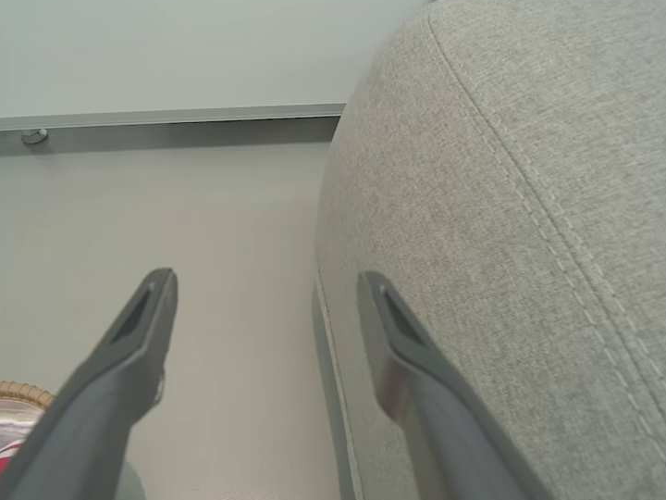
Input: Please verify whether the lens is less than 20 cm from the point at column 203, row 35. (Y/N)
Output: N
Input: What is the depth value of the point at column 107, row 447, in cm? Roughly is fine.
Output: roughly 7 cm
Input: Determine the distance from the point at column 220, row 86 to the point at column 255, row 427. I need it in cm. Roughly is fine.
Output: roughly 41 cm
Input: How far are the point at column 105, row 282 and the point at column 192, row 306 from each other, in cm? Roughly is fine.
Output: roughly 11 cm
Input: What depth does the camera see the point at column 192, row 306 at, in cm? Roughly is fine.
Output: roughly 49 cm
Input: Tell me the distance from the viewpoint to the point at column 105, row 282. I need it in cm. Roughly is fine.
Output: roughly 49 cm
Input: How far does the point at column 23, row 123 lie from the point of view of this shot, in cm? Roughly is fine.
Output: roughly 55 cm
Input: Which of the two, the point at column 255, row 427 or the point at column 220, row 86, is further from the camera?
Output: the point at column 220, row 86
